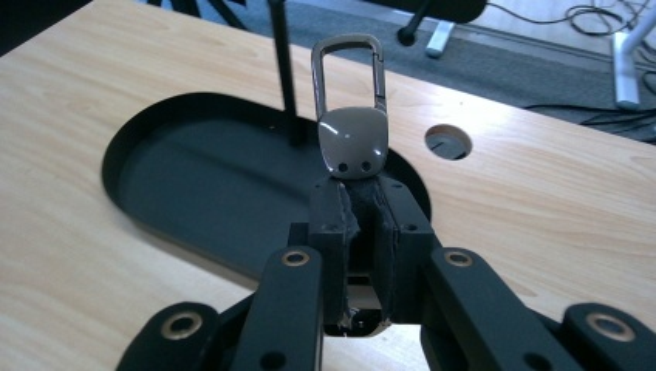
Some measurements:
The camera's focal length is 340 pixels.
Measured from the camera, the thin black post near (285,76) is 265 mm away.
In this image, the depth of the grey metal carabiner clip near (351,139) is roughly 109 mm.
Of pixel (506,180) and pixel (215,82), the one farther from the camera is pixel (215,82).
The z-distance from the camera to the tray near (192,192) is 312 mm.
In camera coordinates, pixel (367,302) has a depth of 95 mm.
